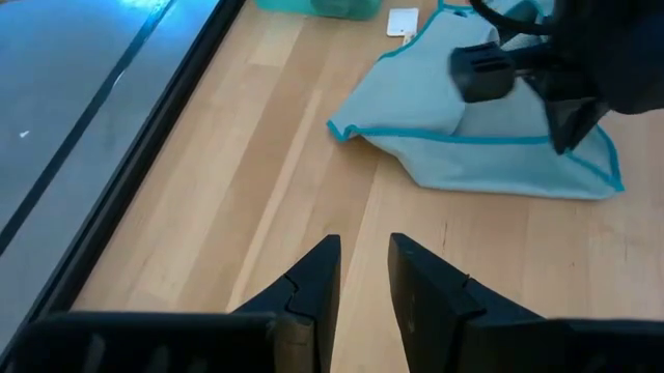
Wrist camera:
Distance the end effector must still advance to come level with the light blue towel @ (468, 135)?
About 224mm, forward only.
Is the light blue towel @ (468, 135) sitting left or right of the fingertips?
Right for the light blue towel @ (468, 135).
